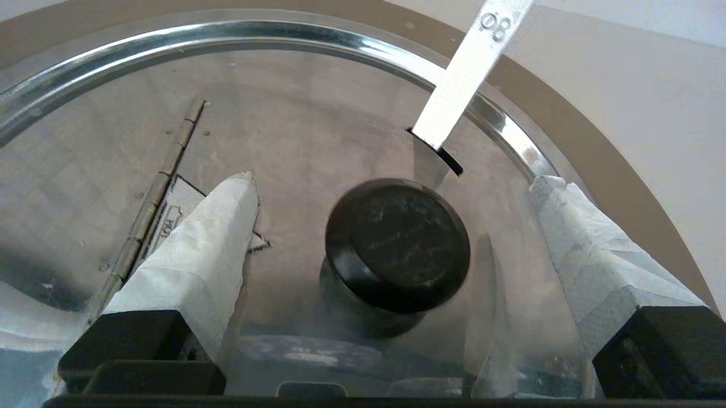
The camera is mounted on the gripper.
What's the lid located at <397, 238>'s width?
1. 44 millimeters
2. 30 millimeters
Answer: 1
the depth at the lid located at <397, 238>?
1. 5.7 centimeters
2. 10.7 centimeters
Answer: 2
